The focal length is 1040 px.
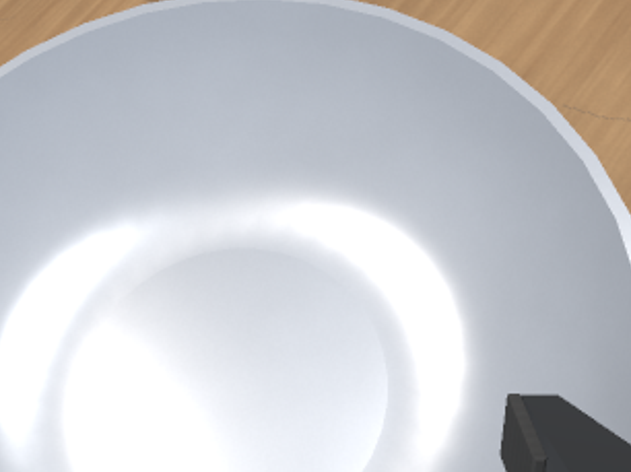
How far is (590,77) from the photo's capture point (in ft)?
0.901

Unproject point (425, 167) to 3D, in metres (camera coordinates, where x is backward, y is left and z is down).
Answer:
(-0.247, -0.026, -0.016)

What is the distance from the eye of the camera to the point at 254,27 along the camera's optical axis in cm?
25.3

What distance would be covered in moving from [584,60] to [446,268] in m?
0.076

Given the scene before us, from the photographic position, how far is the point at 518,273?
0.757 feet

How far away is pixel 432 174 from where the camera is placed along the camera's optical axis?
24.7 centimetres

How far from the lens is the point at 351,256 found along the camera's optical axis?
25.2 centimetres

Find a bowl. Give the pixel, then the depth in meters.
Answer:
(236, 283), 0.252 meters

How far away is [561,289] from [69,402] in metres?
0.114

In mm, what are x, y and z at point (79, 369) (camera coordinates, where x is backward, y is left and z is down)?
(-245, 56, 32)

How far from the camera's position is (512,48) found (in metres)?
0.282

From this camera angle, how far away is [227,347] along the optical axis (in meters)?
0.244

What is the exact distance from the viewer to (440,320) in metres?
0.239
